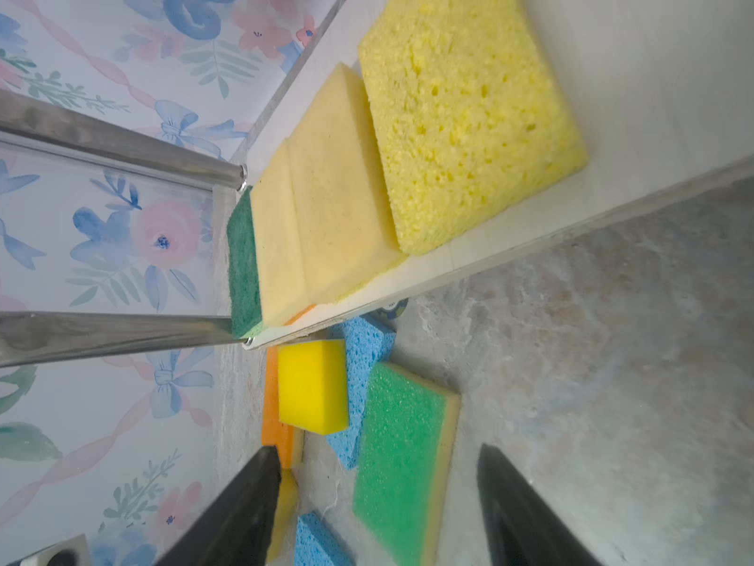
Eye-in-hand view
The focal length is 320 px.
- Moving forward 35 centimetres along where it's aimed, does the hand stay short of the orange sponge at 280,435?
- No
- Sideways, where's the orange sponge at 280,435 compared to the fingertips? In centimeters, please. A rough figure will do.
- That's 10 centimetres left.
- With respect to the gripper, is the pale yellow sponge at 478,136 located on the left or on the right?
- Looks like right.
- Find the gripper-frame vertical offset from the pointing axis to the pale yellow sponge at 478,136. In centimeters, please. A rough figure will do.
- Moving 8 centimetres up aligns it.
- Work out how far the gripper fingertips are from the dark green scouring sponge at 412,409. In centimeters, please. A rough figure will do.
- Looks like 13 centimetres.
